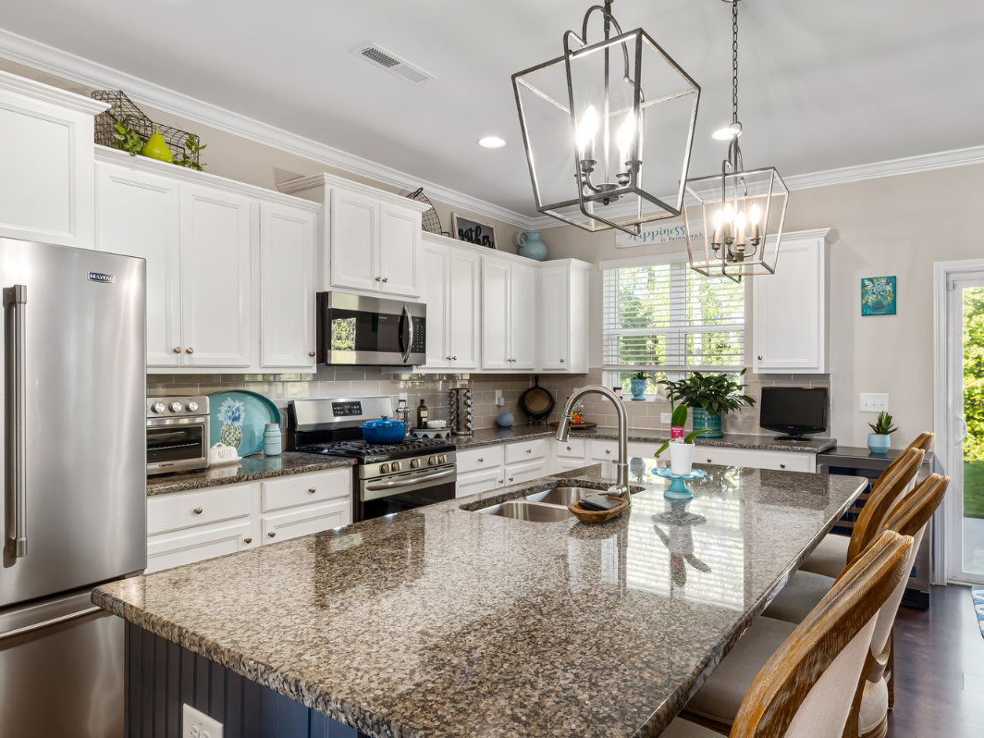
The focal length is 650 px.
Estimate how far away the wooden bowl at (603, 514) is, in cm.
183.1
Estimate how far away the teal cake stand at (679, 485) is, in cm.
224.6
